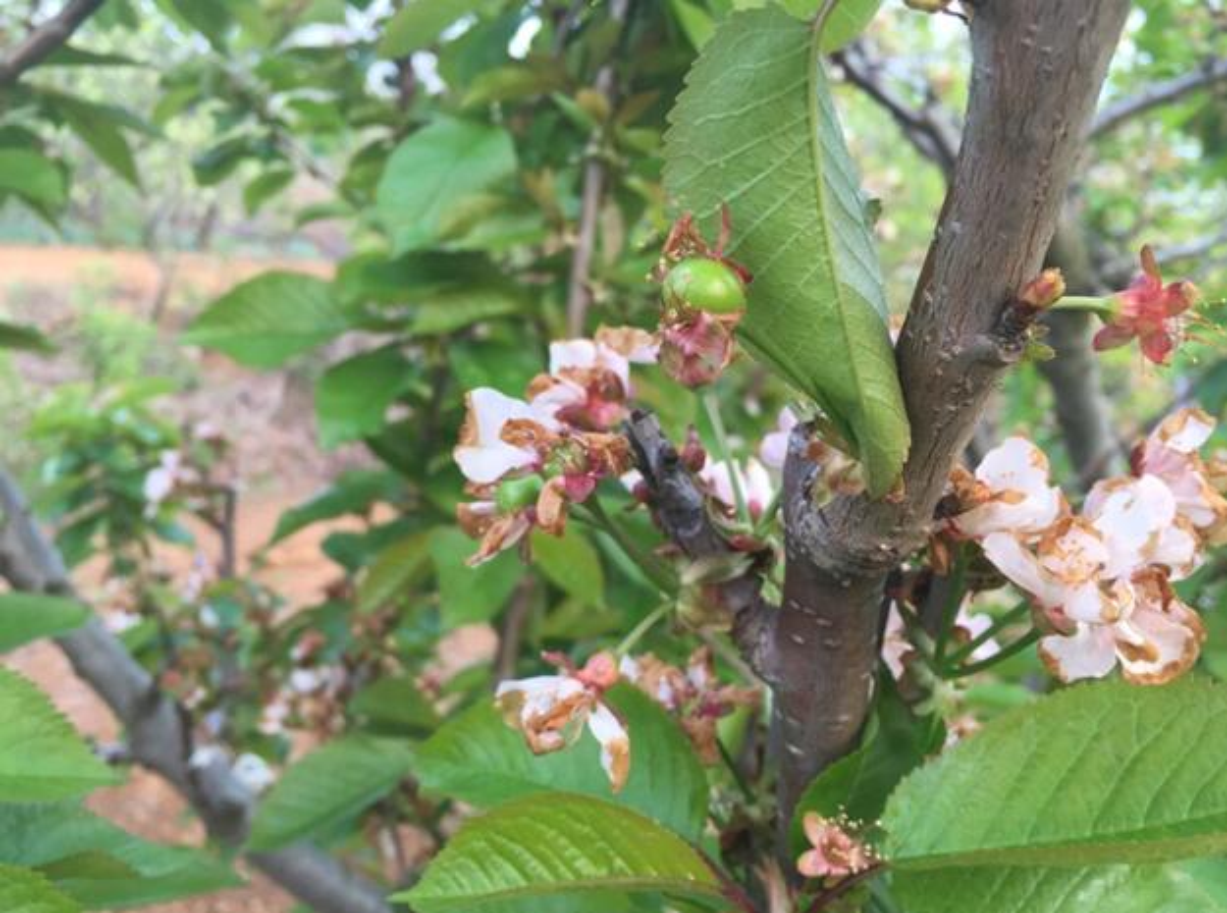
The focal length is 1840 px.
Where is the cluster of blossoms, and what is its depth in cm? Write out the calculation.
Position in the image: (1102, 550)
Edges: (957, 472), (1200, 621)
Size in pixels = √((1200 − 957)² + (621 − 472)²) = 285 px
True size ≈ 3.7 cm
Depth = focal length × true size / size in pixels = 1840 × 3.7 / 285 = 23.9 cm
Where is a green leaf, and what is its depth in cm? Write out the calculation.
Position in the image: (574, 768)
Edges: (419, 752), (705, 776)
Size in pixels = √((705 − 419)² + (776 − 752)²) = 287 px
True size ≈ 4.5 cm
Depth = focal length × true size / size in pixels = 1840 × 4.5 / 287 = 28.9 cm
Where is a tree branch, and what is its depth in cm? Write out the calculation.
Position in the image: (699, 533)
Edges: (633, 415), (768, 666)
Size in pixels = √((768 − 633)² + (666 − 415)²) = 285 px
True size ≈ 3.9 cm
Depth = focal length × true size / size in pixels = 1840 × 3.9 / 285 = 25.2 cm
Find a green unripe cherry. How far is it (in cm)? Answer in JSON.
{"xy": [703, 287], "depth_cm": 20.4}
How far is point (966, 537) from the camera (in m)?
0.238
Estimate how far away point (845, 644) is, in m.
0.241
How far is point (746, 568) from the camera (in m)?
0.250
